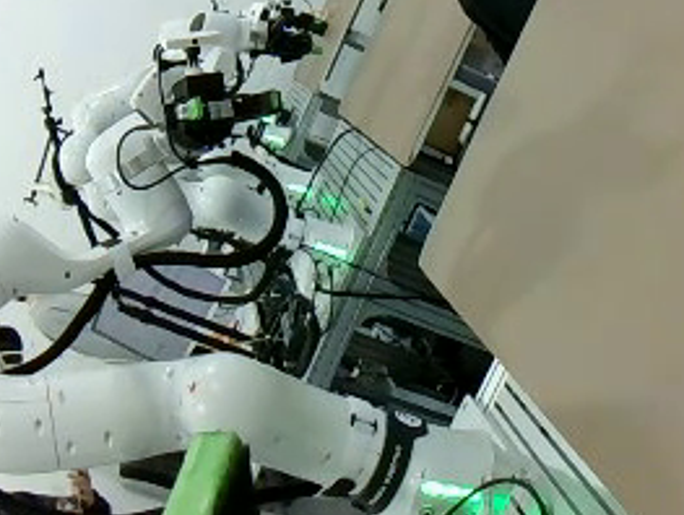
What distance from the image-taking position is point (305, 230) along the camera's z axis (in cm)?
232.0

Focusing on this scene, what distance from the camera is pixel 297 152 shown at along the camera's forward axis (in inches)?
153.75

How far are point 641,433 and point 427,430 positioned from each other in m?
0.49

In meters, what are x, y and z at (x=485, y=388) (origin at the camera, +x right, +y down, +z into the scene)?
(0.186, 0.175, 1.235)

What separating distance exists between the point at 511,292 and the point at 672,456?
1.204 feet

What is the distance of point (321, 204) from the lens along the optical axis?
2705 millimetres

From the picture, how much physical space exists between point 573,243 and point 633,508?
0.997 feet

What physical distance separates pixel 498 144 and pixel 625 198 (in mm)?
368

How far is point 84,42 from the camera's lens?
475.6 centimetres

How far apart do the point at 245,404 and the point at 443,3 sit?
1646 millimetres

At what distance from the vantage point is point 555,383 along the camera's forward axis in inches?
31.56

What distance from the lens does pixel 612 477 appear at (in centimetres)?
66.2

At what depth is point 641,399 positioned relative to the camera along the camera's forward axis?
67.0 centimetres

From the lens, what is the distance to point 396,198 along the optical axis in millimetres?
2175

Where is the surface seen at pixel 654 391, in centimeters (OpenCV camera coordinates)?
(22.3, 9.9, 65.5)

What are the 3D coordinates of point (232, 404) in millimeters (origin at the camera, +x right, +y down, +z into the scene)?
(-121, 160, 1022)

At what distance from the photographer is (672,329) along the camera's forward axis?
66.4 centimetres
